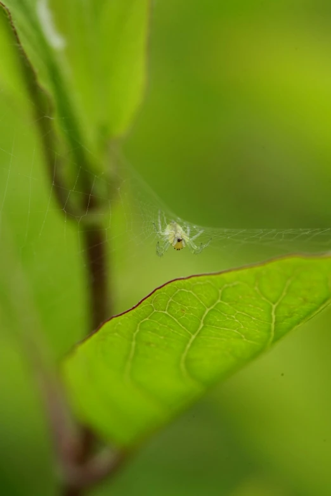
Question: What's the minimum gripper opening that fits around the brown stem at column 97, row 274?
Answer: 0.3 cm

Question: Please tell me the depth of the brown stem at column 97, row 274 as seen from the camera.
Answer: 13.2 cm

